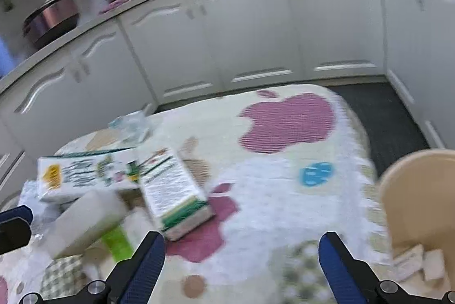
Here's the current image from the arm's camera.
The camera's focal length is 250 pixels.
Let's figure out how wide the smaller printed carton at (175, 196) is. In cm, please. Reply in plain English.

My estimate is 5 centimeters.

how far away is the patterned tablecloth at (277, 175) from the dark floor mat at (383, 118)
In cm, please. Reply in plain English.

Best guess: 100 centimeters.

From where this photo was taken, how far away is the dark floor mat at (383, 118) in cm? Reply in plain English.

Looks like 99 centimeters.

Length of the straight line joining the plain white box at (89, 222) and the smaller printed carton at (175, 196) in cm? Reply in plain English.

Somewhere around 9 centimeters.

